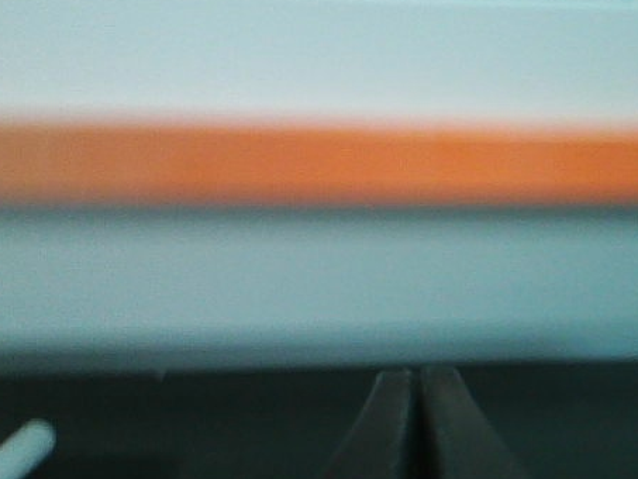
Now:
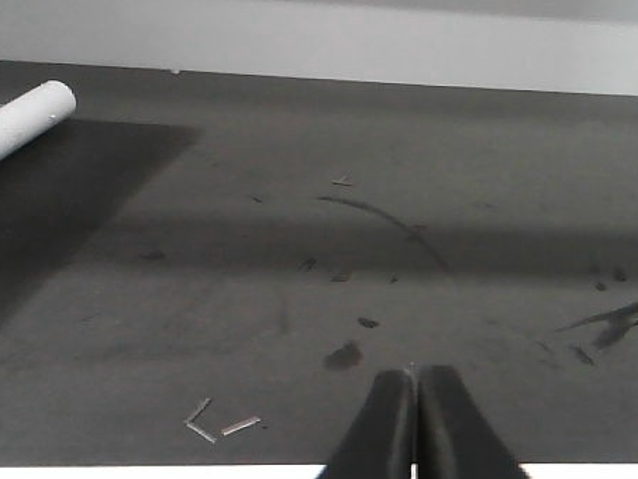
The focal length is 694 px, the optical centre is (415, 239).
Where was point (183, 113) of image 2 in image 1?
[166, 435]
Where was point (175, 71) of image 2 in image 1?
[161, 373]
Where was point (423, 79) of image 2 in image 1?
[410, 361]
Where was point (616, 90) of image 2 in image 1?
[603, 358]
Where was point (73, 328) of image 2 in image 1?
out of view
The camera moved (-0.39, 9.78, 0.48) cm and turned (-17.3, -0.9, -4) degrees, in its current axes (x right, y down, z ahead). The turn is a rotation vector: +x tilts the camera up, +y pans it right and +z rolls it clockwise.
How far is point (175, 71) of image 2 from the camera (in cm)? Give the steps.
Match in image 1: (161, 373)
Lens distortion: small
Corrected for the turn = (161, 373) rotated by (17.3, 0.9, 4) degrees = (174, 144)
Shift in y = 144 - 71 = 73 px
Pixels from centre = 144 - 239 = -95 px
Depth = (focal length * move down - pixels from centre * move ahead) / shift = (694 * 9.78 - (-95) * 0.48) / 73 = (6787.32 - (-45.6)) / 73 = 6832.92 / 73 = 93.6 cm
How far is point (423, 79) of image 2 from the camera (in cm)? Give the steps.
Match in image 1: (410, 361)
Lens distortion: small
Corrected for the turn = (410, 361) rotated by (17.3, 0.9, 4) degrees = (420, 150)
Shift in y = 150 - 79 = 71 px
Pixels from centre = 150 - 239 = -89 px
Depth = (focal length * move down - pixels from centre * move ahead) / shift = (694 * 9.78 - (-89) * 0.48) / 71 = (6787.32 - (-42.72)) / 71 = 6830.04 / 71 = 96.2 cm
